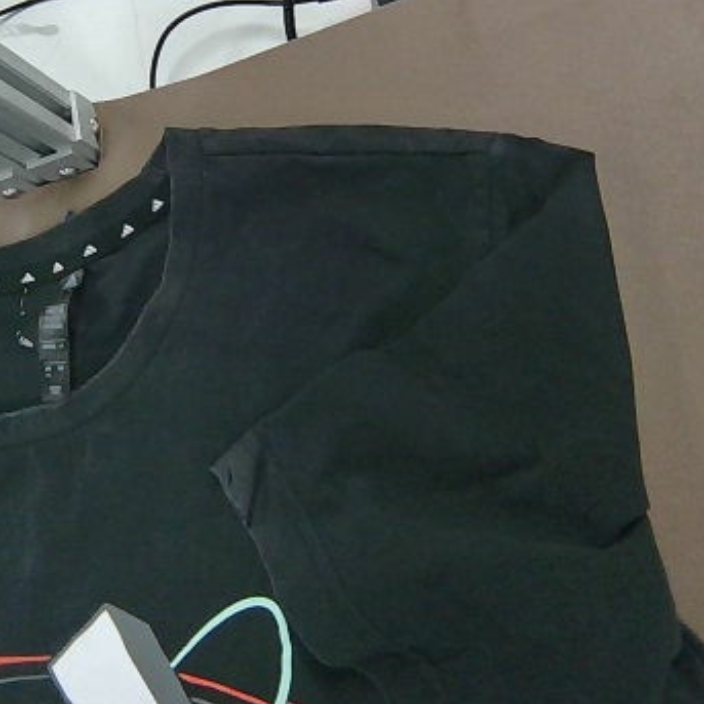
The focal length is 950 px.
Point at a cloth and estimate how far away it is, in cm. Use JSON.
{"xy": [313, 372], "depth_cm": 38.9}
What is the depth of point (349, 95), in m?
0.41
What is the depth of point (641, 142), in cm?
36.1
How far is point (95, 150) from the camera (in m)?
0.45
